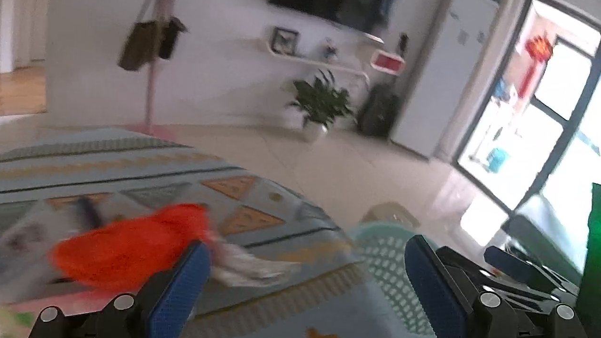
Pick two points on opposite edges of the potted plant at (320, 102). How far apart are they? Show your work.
Physical size ≈ 37.7 cm
Edge pixels: (302, 112), (347, 89)
Size in pixels = √((347 − 302)² + (112 − 89)²) = 51 px
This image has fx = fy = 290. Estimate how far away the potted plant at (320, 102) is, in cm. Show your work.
Distance from the camera = focal length × physical size ÷ size in pixels = 290 × 37.7 ÷ 51 = 214.4 cm
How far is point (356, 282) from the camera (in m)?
0.292
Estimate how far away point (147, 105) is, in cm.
141.9
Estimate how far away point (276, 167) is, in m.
1.761
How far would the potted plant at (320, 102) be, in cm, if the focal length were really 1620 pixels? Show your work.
Distance from the camera = focal length × physical size ÷ size in pixels = 1620 × 37.7 ÷ 51 = 1197.5 cm
